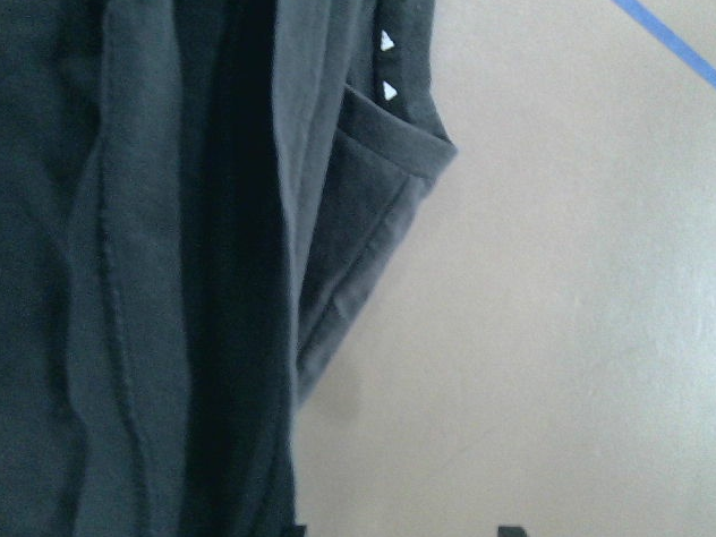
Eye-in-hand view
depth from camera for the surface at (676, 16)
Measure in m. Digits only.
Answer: 0.283
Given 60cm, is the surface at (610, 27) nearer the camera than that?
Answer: yep
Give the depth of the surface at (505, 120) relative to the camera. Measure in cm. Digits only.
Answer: 23.1
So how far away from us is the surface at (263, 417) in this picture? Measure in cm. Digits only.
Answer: 15.9
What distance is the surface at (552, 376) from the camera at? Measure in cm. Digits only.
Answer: 24.6
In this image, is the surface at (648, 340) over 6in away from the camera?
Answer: yep
